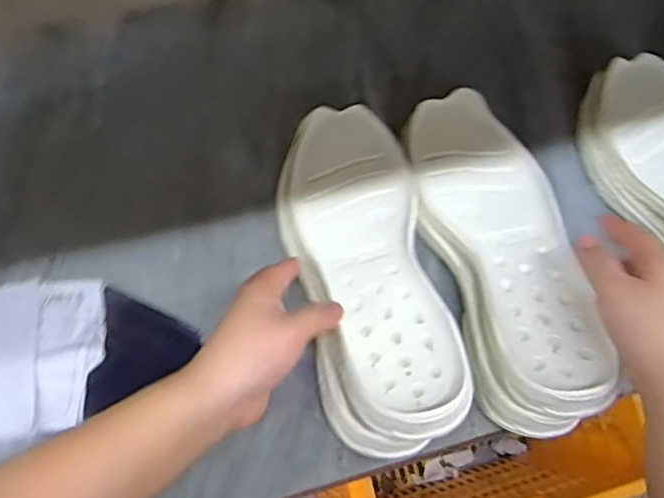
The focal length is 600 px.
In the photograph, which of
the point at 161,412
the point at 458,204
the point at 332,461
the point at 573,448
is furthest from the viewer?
the point at 573,448

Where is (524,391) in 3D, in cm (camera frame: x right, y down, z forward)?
(13.9, 10.3, 44.5)

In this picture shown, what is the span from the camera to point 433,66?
2.217 ft

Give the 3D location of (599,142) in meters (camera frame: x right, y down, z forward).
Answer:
(0.267, -0.107, 0.618)

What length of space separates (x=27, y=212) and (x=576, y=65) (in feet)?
1.98

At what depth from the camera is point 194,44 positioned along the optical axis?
2.109ft

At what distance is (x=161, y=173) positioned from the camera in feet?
1.84

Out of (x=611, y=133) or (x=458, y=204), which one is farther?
(x=611, y=133)

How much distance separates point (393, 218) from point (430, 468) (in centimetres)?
91.8

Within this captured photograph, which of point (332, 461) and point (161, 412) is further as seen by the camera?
point (332, 461)

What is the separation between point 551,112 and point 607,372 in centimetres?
32.3

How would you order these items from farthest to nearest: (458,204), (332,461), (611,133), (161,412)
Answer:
(611,133) → (458,204) → (332,461) → (161,412)

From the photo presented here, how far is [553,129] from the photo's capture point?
646 mm

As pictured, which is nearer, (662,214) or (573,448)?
(662,214)

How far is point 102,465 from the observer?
12.17 inches

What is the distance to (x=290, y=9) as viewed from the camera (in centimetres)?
67.9

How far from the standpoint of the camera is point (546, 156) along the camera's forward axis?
2.065 feet

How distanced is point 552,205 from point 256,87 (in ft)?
1.03

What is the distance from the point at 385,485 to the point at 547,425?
35.60 inches

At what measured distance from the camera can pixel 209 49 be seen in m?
0.64

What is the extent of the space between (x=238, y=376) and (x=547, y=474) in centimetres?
93.6

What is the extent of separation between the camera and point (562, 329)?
471 mm

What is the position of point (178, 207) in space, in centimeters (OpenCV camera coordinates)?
(-14.1, -3.8, 54.6)
